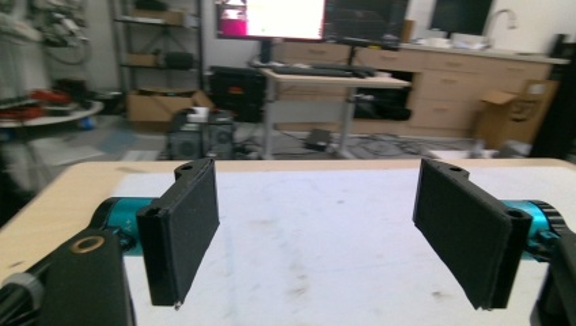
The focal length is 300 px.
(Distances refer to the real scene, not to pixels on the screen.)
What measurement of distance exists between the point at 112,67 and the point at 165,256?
3.301 m

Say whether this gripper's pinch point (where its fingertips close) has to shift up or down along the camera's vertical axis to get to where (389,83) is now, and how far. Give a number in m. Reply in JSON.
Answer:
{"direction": "up", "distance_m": 0.453}

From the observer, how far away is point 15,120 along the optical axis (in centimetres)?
202.7

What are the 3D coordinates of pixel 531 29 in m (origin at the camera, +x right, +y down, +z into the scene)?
(2.626, -1.445, 3.158)

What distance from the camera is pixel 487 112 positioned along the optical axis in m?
2.834

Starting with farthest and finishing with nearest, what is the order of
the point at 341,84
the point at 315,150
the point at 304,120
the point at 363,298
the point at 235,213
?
the point at 315,150 → the point at 304,120 → the point at 341,84 → the point at 235,213 → the point at 363,298

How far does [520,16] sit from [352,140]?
233.7cm

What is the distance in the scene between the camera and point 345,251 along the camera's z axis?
11.39 inches

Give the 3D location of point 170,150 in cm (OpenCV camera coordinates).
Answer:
(-59.5, -6.6, 148.8)

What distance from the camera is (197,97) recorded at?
2.518 meters

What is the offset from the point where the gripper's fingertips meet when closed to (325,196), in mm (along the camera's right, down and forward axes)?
(39, 36, 277)

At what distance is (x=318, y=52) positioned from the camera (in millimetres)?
2571

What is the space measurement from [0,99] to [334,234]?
278.0 centimetres

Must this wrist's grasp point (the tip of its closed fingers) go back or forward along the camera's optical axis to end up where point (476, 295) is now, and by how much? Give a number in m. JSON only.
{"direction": "back", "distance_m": 0.039}

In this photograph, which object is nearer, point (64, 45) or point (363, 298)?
point (363, 298)

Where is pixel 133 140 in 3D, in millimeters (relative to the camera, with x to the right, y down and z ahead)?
(-1160, -170, 2206)

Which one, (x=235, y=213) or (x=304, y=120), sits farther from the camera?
(x=304, y=120)

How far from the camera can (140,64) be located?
2.718 metres

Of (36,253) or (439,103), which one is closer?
(36,253)

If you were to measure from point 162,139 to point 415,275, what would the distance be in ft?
7.616

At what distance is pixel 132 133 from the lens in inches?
92.29

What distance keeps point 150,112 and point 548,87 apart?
334.4cm

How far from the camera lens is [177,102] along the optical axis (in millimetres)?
2334

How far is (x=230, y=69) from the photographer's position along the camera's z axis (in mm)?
2729

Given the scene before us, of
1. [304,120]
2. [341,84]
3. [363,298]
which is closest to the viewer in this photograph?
[363,298]

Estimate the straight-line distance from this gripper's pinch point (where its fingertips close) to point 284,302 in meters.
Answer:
0.154

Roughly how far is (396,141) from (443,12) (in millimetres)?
1436
